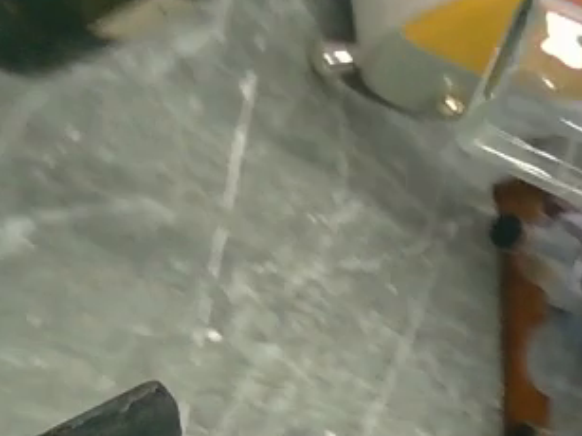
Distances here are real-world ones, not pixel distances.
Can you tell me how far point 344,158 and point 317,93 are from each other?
0.158 ft

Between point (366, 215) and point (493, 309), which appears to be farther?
point (493, 309)

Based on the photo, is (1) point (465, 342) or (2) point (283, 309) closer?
(2) point (283, 309)

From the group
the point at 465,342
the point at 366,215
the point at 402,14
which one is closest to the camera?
the point at 402,14

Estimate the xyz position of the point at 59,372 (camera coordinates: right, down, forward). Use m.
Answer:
(-0.106, 0.073, 0.403)

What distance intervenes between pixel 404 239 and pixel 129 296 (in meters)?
0.255

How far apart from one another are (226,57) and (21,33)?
6.44 inches

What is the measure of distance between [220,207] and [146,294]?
0.078 m

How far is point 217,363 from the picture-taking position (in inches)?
18.57

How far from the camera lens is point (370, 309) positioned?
58.3 centimetres

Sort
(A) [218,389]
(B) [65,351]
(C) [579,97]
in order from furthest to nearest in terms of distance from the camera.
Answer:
(A) [218,389], (B) [65,351], (C) [579,97]

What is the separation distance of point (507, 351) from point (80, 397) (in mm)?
413

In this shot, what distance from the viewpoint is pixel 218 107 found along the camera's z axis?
1.703 feet

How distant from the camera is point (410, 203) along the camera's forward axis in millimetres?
648

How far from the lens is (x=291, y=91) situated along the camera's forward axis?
0.572 metres

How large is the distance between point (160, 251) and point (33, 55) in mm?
116

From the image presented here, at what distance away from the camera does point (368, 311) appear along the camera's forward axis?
1.903 ft

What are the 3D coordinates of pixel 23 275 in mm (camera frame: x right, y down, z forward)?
(-119, 28, 403)

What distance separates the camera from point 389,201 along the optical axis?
628 millimetres

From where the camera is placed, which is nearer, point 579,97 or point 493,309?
point 579,97

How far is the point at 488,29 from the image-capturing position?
1.638ft

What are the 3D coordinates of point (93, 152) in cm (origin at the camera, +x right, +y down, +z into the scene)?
(-9.7, -3.2, 44.7)

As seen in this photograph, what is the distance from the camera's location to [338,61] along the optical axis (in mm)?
586
